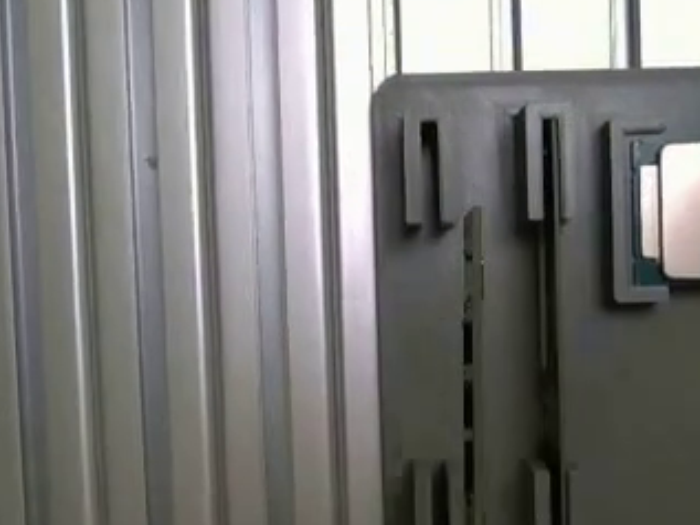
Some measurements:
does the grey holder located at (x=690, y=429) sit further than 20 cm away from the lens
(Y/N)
Y.
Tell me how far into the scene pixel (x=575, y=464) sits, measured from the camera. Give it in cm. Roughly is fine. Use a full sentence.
From the viewpoint of this photo, pixel (x=575, y=464) is 27 cm away.
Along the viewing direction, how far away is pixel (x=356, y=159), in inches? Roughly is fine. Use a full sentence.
From where the picture was taken, pixel (x=356, y=159) is about 11 in away.
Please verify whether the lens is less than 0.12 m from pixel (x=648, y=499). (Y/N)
N.
